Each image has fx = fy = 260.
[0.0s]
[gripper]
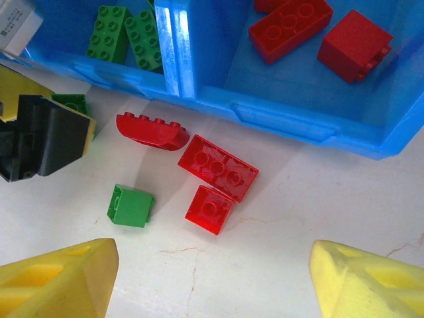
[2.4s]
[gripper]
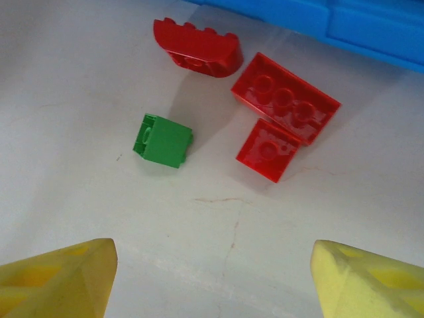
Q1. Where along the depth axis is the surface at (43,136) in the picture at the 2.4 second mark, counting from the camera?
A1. ~23.7 centimetres

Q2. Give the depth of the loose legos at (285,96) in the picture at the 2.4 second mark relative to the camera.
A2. ~16.9 centimetres

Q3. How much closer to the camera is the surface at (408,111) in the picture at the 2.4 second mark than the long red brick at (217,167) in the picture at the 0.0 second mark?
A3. 5.1 centimetres

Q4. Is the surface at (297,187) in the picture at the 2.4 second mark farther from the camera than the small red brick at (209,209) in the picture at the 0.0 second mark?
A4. No

